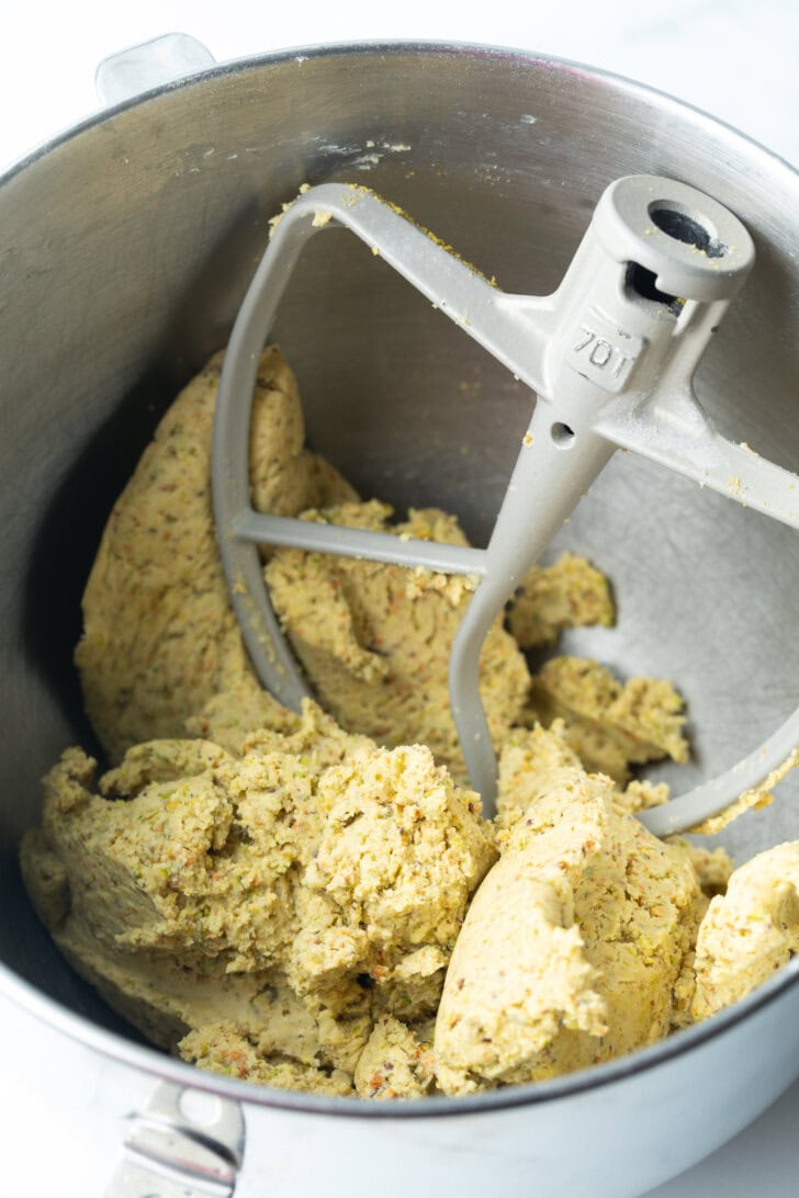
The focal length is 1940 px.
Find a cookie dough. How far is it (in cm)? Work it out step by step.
Location: (259, 893)
Endpoints: (25, 878), (468, 896)
Span in the image = √((468 - 25)² + (896 - 878)²) = 443 px
Real span ≈ 9.6 cm
Distance = focal length · real span / span in the image = 1940 · 9.6 / 443 = 42.0 cm
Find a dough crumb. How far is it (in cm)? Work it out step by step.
Location: (609, 715)
Endpoints: (532, 685), (686, 746)
Span in the image = √((686 - 532)² + (746 - 685)²) = 166 px
Real span ≈ 4.4 cm
Distance = focal length · real span / span in the image = 1940 · 4.4 / 166 = 51.4 cm
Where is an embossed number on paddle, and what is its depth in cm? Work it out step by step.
Location: (605, 352)
Endpoints: (580, 326), (628, 376)
Span in the image = √((628 - 580)² + (376 - 326)²) = 69 px
Real span ≈ 1.5 cm
Distance = focal length · real span / span in the image = 1940 · 1.5 / 69 = 42.2 cm
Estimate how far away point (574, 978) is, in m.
0.363
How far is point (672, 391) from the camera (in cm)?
41.7
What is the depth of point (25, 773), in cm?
45.8
